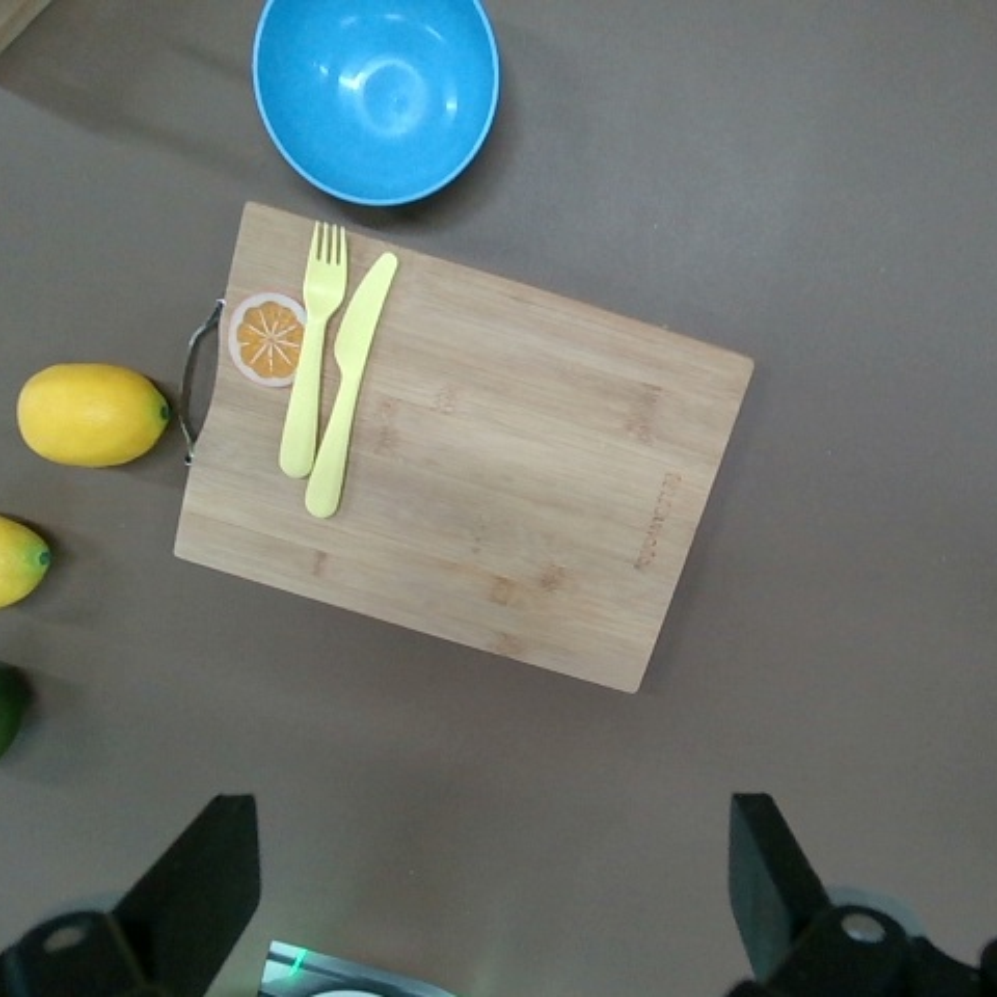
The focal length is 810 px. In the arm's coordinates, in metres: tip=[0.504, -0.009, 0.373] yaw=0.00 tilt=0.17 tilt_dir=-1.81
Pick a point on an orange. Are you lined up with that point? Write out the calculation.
Orange: at (264, 333)
Spot straight below the gripper: (553, 458)
Offset right in the image ≈ -0.179 m
Offset up in the image ≈ 0.083 m
Image right, in the arm's axes = (cos(yaw), sin(yaw)) = (cos(0.00), sin(0.00)) = (1.000, 0.000)
Image up, in the arm's axes = (-sin(yaw), cos(yaw)) = (0.000, 1.000)
Move = offset right × image right + offset up × image up = -0.179 × (1.000, 0.000) + 0.083 × (0.000, 1.000) = (-0.179, 0.083) m
New position = tip + move = (0.504, -0.009) + (-0.179, 0.083) = (0.325, 0.074) m
Length of the move = √((-0.179)² + 0.083²) = 0.197 m
Lined up (within 0.02 m)? 0.197 ≥ 0.02, so no
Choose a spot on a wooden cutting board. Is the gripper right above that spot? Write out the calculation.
Wooden cutting board: at (536, 445)
Spot straight below the gripper: (553, 458)
Offset right in the image ≈ -0.011 m
Offset up in the image ≈ 0.008 m
Image right, in the arm's axes = (cos(yaw), sin(yaw)) = (cos(0.00), sin(0.00)) = (1.000, 0.000)
Image up, in the arm's axes = (-sin(yaw), cos(yaw)) = (0.000, 1.000)
Move = offset right × image right + offset up × image up = -0.011 × (1.000, 0.000) + 0.008 × (0.000, 1.000) = (-0.011, 0.008) m
New position = tip + move = (0.504, -0.009) + (-0.011, 0.008) = (0.493, -0.001) m
Length of the move = √((-0.011)² + 0.008²) = 0.014 m
Lined up (within 0.02 m)? 0.014 < 0.02, so yes
